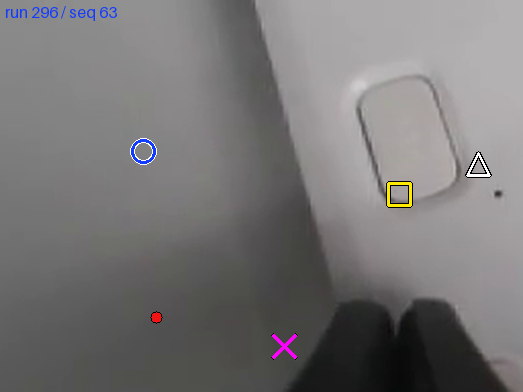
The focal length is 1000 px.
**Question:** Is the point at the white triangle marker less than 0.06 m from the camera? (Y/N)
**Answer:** N.

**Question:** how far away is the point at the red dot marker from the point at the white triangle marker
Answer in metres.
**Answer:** 0.058 m.

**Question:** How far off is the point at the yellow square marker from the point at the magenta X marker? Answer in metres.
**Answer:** 0.035 m.

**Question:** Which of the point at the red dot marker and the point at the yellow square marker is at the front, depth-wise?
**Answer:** The point at the yellow square marker.

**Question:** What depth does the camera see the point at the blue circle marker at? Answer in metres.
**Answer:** 0.166 m.

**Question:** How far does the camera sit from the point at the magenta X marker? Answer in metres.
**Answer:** 0.154 m.

